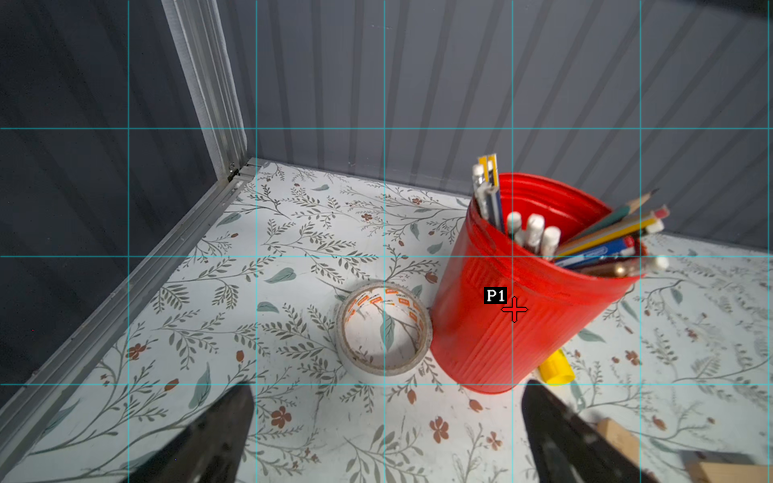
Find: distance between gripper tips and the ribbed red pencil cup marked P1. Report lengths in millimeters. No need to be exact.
Around 116 millimetres
